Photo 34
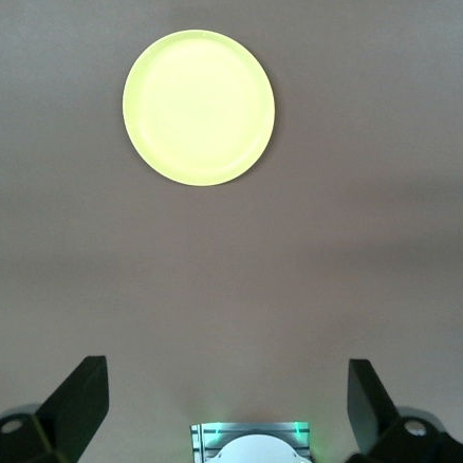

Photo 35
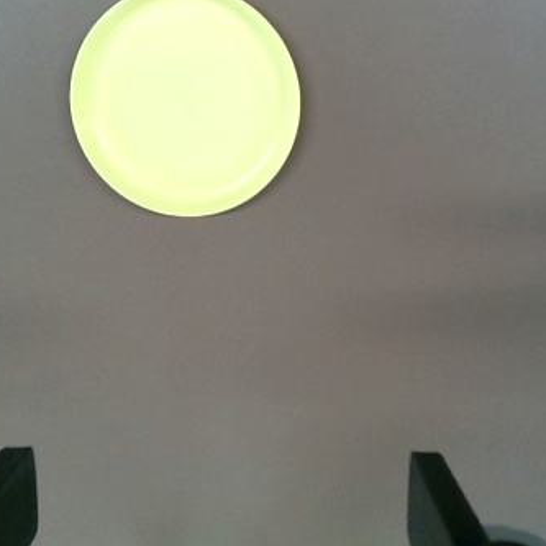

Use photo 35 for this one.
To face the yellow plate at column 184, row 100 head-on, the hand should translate 5.7 cm left and 12.9 cm up.
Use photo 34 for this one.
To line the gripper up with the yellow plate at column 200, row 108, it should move 5.9 cm left and 15.8 cm up.
